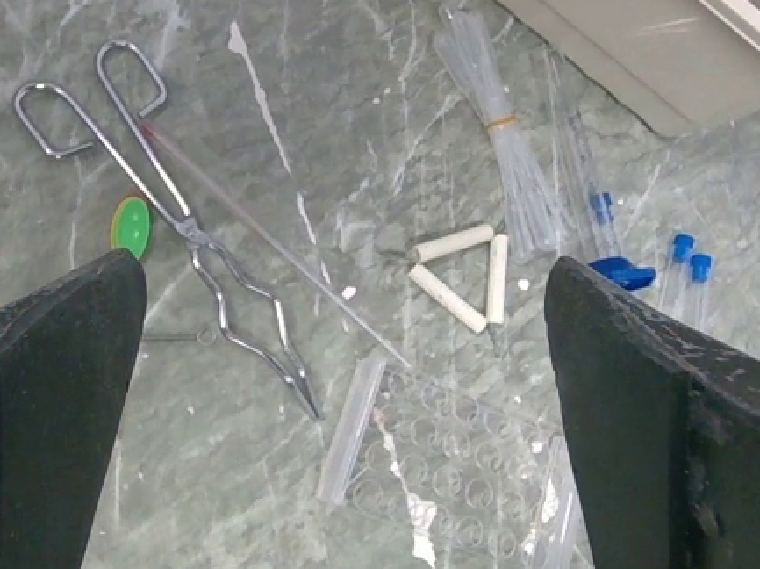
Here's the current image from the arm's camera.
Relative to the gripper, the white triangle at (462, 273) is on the right.
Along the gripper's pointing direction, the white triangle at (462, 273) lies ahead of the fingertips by 16 cm.
